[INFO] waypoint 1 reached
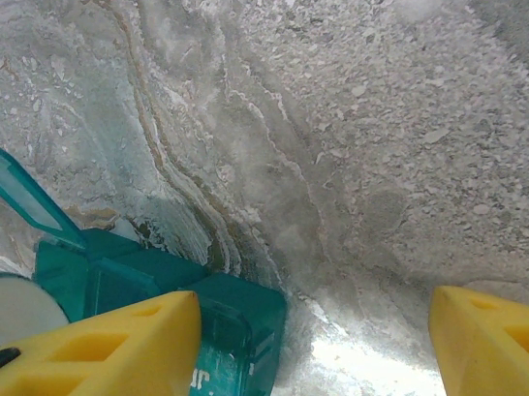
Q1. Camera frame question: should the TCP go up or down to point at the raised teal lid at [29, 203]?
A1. In the camera picture, the jaws need to travel toward the raised teal lid at [29, 203] by going up.

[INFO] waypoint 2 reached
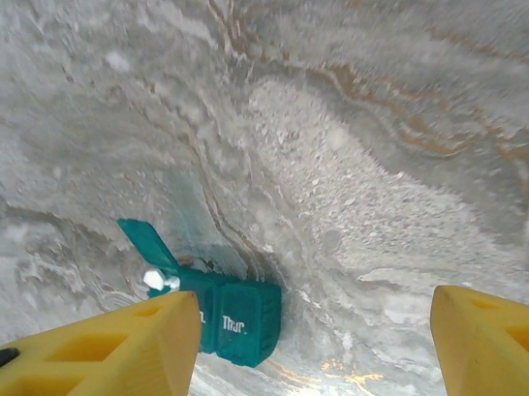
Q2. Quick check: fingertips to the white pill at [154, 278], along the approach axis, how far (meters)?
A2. The white pill at [154, 278] lies ahead of the gripper tips, along the gripper axis, by 0.106 m.

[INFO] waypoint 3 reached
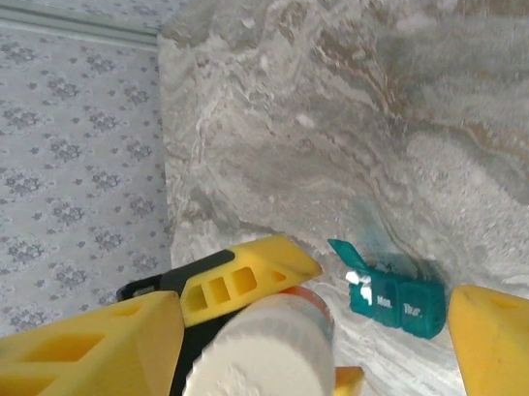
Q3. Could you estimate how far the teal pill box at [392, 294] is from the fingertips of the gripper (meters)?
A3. The separation between the fingertips and the teal pill box at [392, 294] measures 0.234 m.

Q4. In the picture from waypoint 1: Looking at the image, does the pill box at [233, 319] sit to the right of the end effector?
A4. no

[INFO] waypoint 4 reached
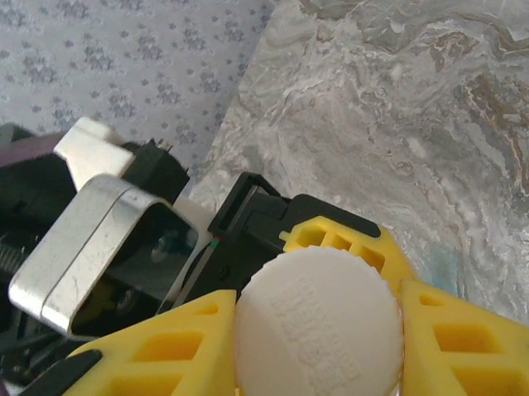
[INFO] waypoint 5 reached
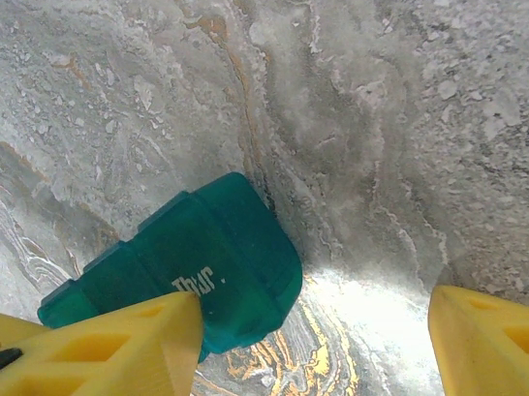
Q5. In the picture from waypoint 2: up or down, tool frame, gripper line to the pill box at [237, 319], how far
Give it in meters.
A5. On the wrist cam picture, the pill box at [237, 319] is away from where the fingers aim, vertically, by 0.086 m down.

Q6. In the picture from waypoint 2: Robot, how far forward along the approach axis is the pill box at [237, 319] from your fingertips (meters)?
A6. The axial distance from the jaws to the pill box at [237, 319] is 0.075 m.

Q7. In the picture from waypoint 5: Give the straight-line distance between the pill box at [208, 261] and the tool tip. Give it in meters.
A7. Measured from the fingertips, the pill box at [208, 261] is 0.028 m away.

